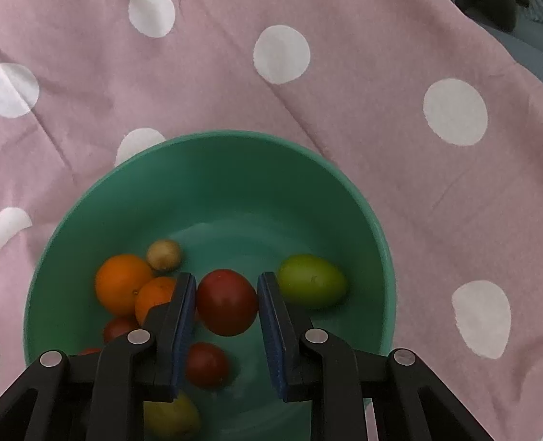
| lens-to-pixel x=254, y=215 distance | 218 mm |
| pixel x=49, y=262 observed depth | 153 mm |
| straight-line distance pixel x=446, y=185 to pixel x=210, y=351 | 233 mm |
| pixel x=364, y=142 camera range | 268 mm |
| pixel x=233, y=285 depth estimate | 114 mm |
| depth diff pixel x=210, y=351 - pixel x=224, y=286 | 47 mm |
| camera range to pixel x=446, y=185 | 233 mm |
| Euclidean distance pixel x=254, y=215 to pixel x=233, y=285 | 108 mm |
